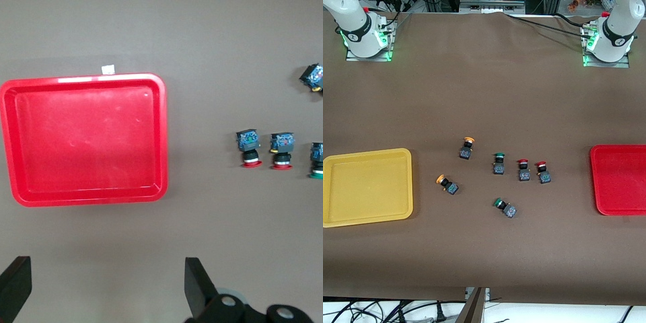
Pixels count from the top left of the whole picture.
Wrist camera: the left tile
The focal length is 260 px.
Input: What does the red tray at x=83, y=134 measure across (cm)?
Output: 32.9 centimetres
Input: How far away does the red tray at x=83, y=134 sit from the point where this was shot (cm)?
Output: 55.1 centimetres
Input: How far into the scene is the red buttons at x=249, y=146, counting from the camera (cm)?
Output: 53.5 centimetres
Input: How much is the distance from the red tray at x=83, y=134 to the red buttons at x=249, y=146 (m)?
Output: 0.347 metres
